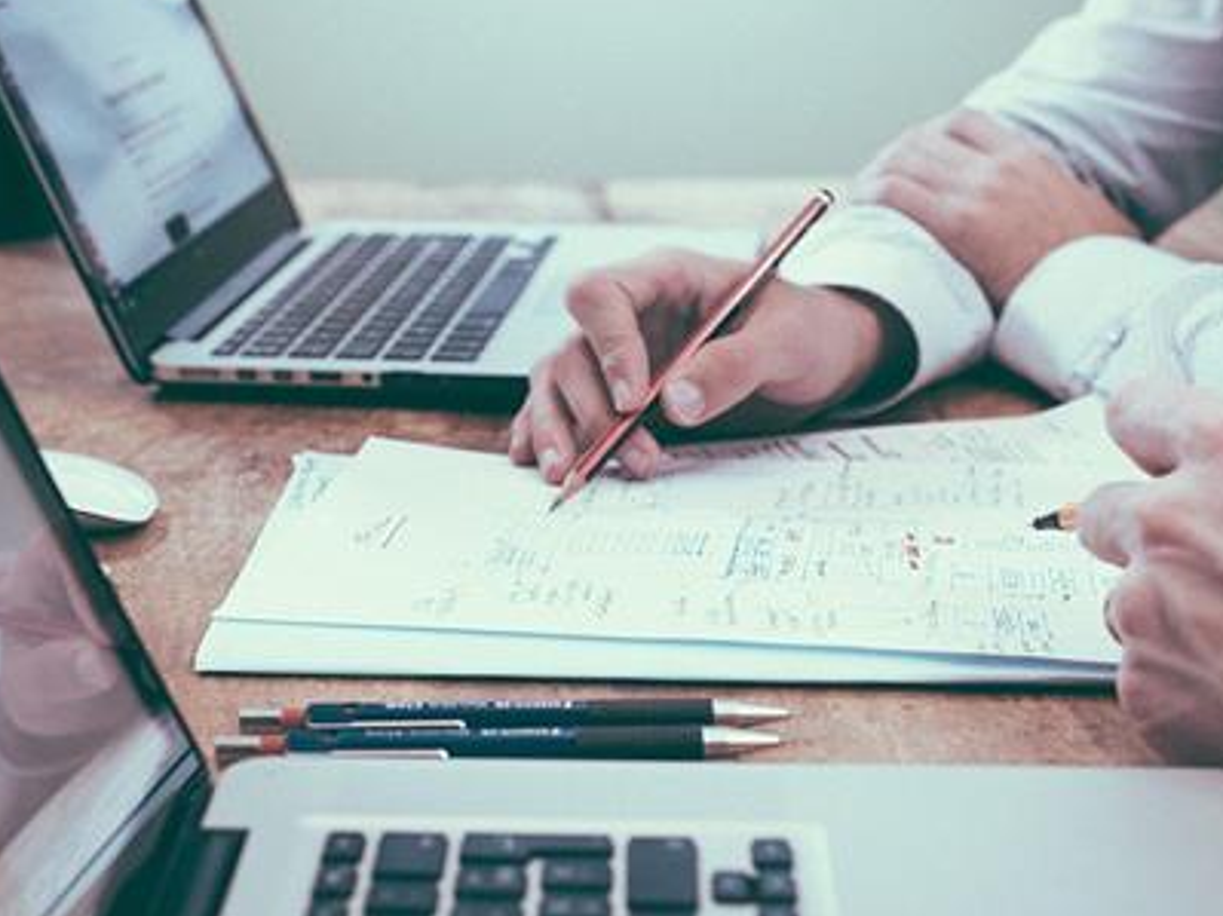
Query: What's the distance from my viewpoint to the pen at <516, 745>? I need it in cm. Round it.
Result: Depth: 63 cm.
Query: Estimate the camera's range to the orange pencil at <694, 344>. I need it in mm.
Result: It's about 806 mm away.
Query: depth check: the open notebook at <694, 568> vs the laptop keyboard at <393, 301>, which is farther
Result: Probably the laptop keyboard.
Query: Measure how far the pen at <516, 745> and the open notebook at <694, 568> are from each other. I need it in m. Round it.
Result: Roughly 0.10 m in a straight line.
